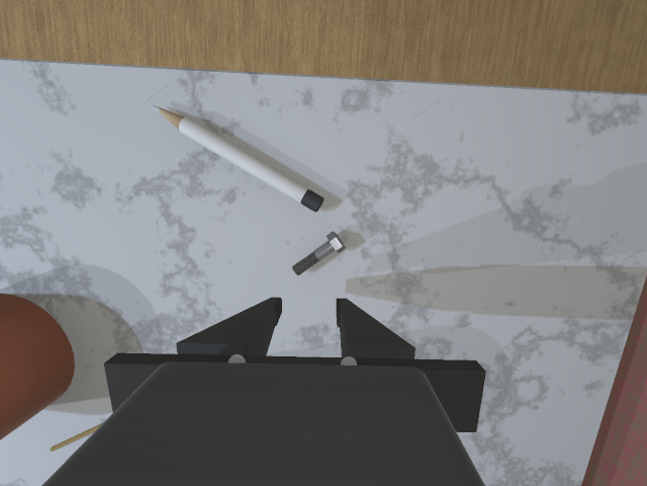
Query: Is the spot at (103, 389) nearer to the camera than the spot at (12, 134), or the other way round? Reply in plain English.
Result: Looks like the spot at (12, 134).
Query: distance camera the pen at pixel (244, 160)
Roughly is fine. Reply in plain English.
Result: Approximately 15 cm.
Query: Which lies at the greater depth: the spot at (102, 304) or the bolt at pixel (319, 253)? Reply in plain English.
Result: It's the spot at (102, 304).
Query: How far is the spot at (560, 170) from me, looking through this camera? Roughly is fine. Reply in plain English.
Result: Maybe 15 cm.
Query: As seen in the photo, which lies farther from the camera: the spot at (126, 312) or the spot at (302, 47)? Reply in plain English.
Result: The spot at (302, 47).
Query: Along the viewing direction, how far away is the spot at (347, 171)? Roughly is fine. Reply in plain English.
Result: It's roughly 16 cm from the lens.
